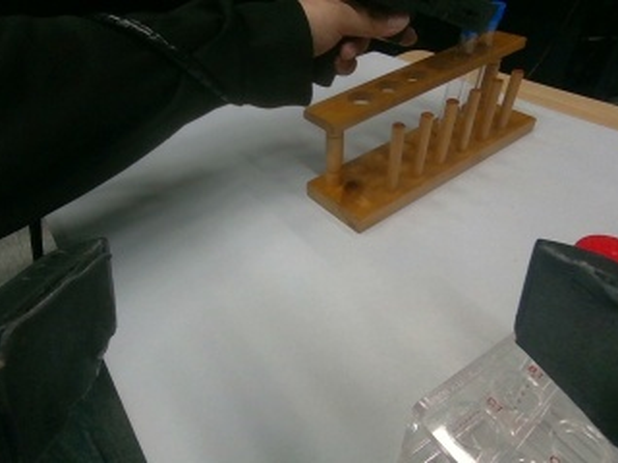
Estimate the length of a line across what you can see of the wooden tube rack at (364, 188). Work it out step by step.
Physical size ≈ 10.3 cm
Opposite edges: (396, 69), (443, 181)
Size in the image = sqrt((443 - 396)^2 + (181 - 69)^2) = 121 px
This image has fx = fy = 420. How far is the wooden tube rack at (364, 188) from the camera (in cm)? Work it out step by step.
Distance = focal length * physical size / size in the image = 420 * 10.3 / 121 = 35.8 cm
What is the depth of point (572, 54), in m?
1.41
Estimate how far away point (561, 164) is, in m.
0.38
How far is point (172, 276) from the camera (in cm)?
31.9
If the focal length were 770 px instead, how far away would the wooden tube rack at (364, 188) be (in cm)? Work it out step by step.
Distance = focal length * physical size / size in the image = 770 * 10.3 / 121 = 65.5 cm
